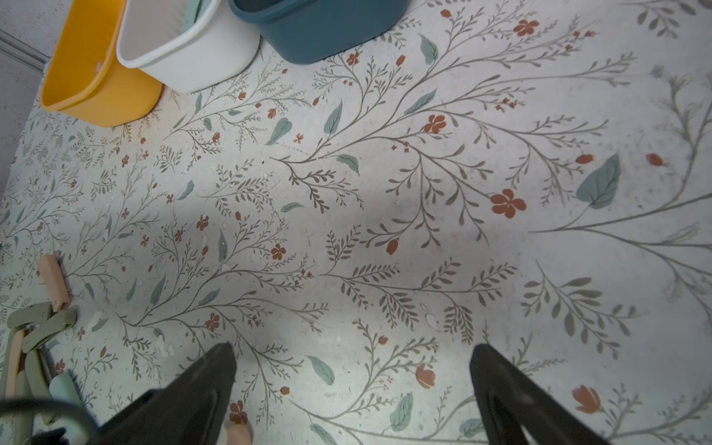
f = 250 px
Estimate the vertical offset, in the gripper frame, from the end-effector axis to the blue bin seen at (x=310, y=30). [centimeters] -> Up: 12.7 cm
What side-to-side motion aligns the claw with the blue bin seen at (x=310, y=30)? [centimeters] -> Left: 3.9 cm
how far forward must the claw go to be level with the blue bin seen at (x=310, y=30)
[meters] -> Roughly 0.196 m
